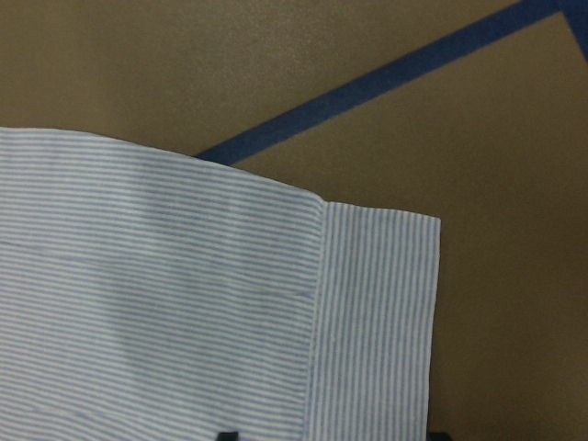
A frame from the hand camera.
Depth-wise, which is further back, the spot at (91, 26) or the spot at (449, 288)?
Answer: It's the spot at (91, 26).
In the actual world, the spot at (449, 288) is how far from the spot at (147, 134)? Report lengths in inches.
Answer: About 5.4 inches, straight-line.
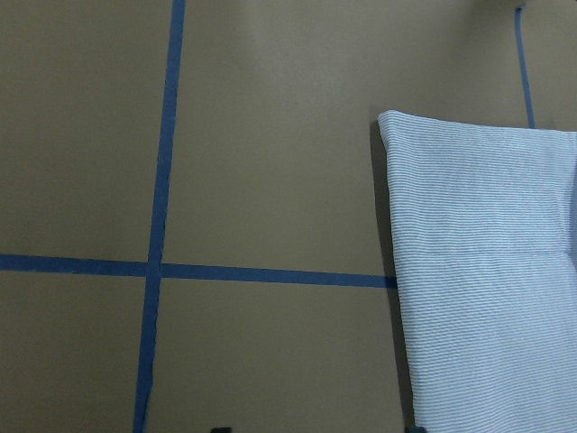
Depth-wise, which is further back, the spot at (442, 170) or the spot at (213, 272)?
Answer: It's the spot at (442, 170).
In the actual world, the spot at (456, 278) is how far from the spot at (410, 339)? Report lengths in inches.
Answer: About 3.0 inches, straight-line.
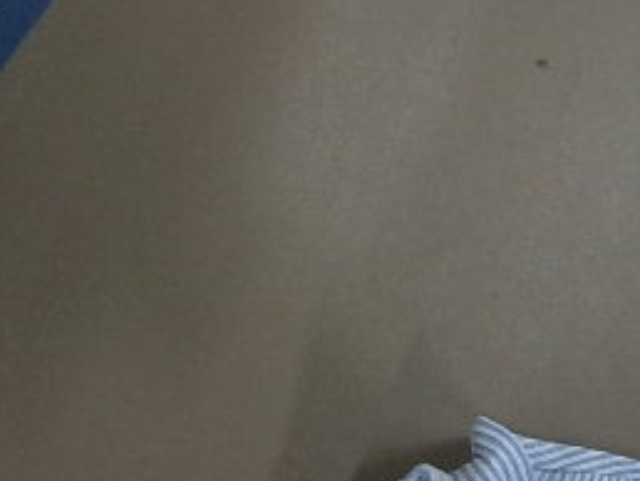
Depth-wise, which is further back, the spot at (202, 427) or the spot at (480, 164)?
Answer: It's the spot at (480, 164).
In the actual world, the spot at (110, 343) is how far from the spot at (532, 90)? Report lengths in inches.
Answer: About 5.4 inches, straight-line.
